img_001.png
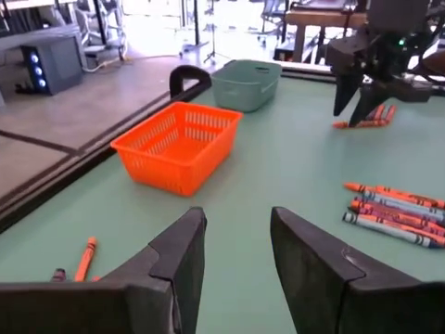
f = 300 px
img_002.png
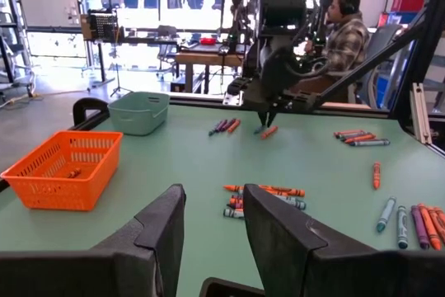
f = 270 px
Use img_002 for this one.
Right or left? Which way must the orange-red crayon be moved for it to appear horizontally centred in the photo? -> left
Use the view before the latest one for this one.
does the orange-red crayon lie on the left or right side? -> left
